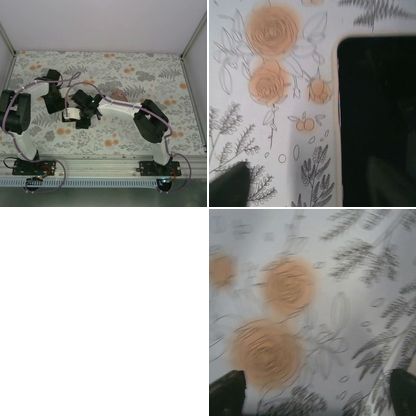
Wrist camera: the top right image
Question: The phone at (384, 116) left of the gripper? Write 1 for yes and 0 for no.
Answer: 0

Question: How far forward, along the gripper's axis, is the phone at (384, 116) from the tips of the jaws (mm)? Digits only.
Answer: 53

